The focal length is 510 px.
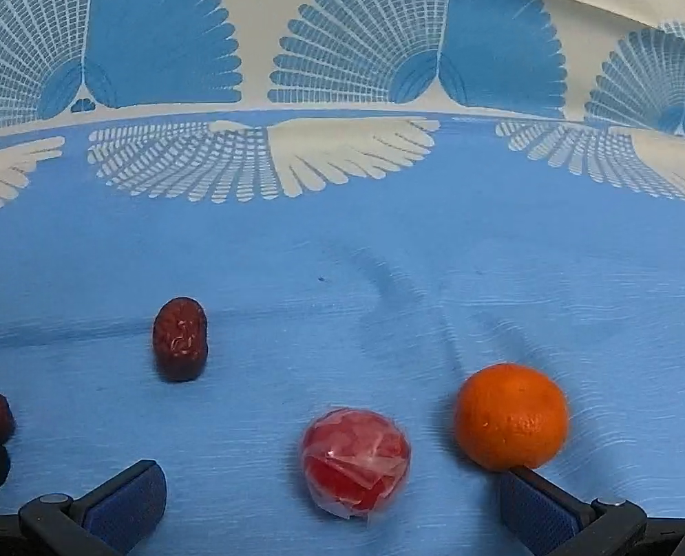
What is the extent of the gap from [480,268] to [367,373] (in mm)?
88

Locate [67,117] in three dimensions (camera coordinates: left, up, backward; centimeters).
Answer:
(23.2, 14.5, -38.2)

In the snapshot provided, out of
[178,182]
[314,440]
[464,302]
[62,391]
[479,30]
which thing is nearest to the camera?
[314,440]

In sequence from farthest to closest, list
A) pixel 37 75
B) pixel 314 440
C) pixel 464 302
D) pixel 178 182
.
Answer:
pixel 37 75
pixel 178 182
pixel 464 302
pixel 314 440

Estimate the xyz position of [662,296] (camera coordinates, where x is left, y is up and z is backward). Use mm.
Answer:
(-160, -4, -222)

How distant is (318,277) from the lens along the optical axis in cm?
22.9

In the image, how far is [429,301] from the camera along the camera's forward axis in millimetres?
215

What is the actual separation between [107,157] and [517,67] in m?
0.359

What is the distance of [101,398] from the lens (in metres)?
0.169

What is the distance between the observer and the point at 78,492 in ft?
0.447

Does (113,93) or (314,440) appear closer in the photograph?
(314,440)

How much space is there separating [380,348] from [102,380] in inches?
4.19

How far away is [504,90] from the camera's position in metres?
0.439

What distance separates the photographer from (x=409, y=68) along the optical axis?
16.57 inches

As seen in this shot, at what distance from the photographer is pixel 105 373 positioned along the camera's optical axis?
0.180 metres

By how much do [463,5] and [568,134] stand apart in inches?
5.72

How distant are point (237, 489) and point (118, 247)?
0.164 m

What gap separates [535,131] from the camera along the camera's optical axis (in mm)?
403

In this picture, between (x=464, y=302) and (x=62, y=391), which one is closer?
(x=62, y=391)

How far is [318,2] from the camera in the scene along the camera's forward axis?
0.387 metres

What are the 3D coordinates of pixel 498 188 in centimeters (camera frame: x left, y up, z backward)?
(-9.6, 5.7, -30.8)

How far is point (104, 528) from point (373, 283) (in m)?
0.157

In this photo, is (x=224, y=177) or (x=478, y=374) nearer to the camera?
(x=478, y=374)
